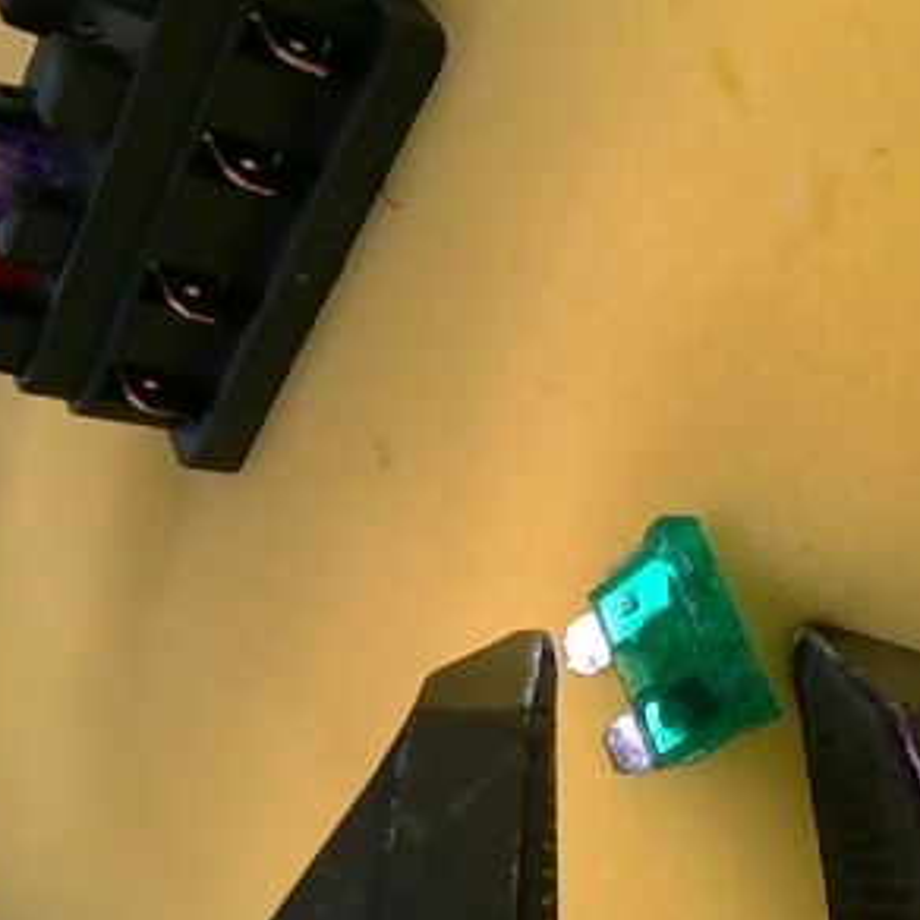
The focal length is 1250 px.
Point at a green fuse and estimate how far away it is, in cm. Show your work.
Location: (678, 650)
Opposite edges: (623, 560), (705, 758)
Size in pixels = sqrt((705 - 623)^2 + (758 - 560)^2) = 214 px
Actual size ≈ 1.7 cm
Distance from the camera = focal length * actual size / size in pixels = 1250 * 1.7 / 214 = 9.9 cm
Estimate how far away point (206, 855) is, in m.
0.17
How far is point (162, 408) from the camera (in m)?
0.15
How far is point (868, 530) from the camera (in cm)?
9.4
